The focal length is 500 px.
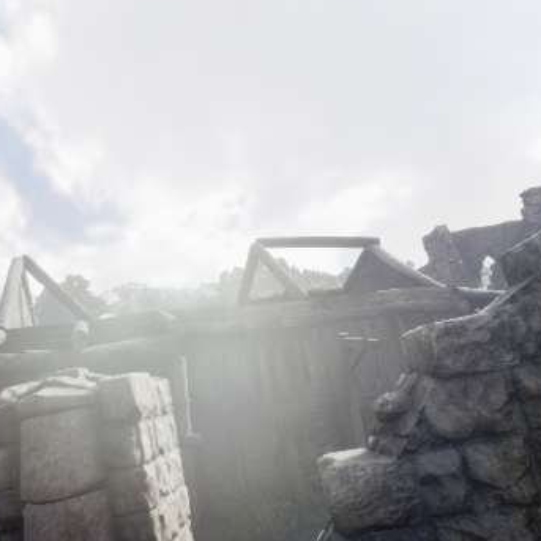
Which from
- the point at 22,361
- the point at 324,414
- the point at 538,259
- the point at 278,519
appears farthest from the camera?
the point at 324,414

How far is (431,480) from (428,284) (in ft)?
47.5

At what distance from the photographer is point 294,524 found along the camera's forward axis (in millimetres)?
12427

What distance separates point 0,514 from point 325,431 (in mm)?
11845

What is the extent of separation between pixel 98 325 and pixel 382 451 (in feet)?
35.3

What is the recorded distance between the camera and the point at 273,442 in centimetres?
2126

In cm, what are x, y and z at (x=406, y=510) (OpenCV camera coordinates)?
(94, 175, 386)

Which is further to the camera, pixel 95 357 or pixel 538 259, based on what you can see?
pixel 95 357

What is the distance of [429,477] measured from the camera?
393cm

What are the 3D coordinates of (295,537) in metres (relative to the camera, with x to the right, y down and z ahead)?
(0.50, 6.40, 12.24)

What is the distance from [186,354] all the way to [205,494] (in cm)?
372

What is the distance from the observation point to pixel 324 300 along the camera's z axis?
15749mm

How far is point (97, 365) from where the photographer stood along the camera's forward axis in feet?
36.0

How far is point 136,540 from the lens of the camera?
362 centimetres

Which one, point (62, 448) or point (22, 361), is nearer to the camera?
point (62, 448)

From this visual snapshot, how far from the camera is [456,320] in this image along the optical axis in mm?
4180

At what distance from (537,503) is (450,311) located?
13426 millimetres

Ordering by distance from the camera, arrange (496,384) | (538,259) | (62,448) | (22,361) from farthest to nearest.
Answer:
1. (22,361)
2. (538,259)
3. (496,384)
4. (62,448)

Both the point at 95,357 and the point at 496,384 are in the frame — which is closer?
the point at 496,384

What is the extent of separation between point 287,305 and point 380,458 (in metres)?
11.3

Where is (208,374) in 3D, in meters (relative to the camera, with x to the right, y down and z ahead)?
(-1.81, 2.94, 13.96)

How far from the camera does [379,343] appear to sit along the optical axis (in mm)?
11583

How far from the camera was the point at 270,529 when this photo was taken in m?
12.1
